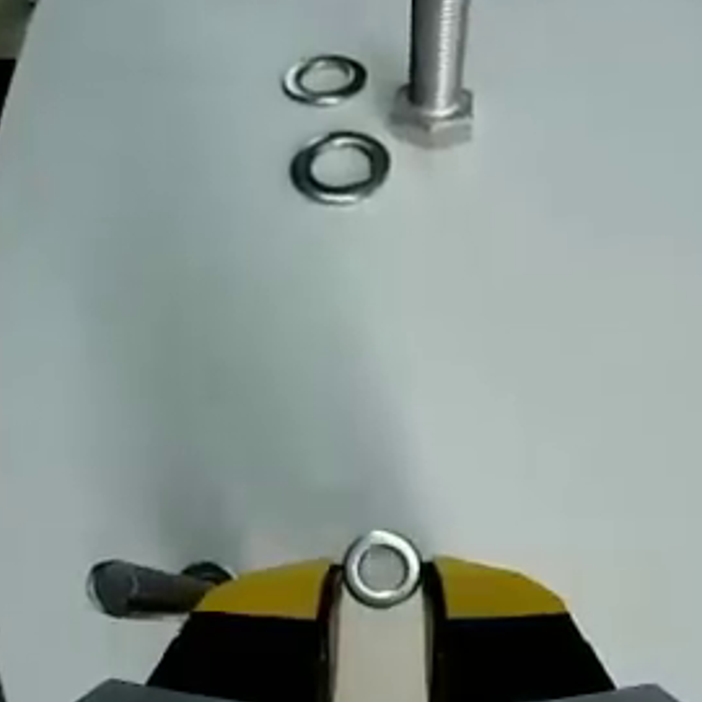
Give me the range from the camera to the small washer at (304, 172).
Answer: The small washer at (304, 172) lies at roughly 18.9 centimetres from the camera.
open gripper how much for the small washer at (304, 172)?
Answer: The breadth of the small washer at (304, 172) is about 3.5 centimetres.
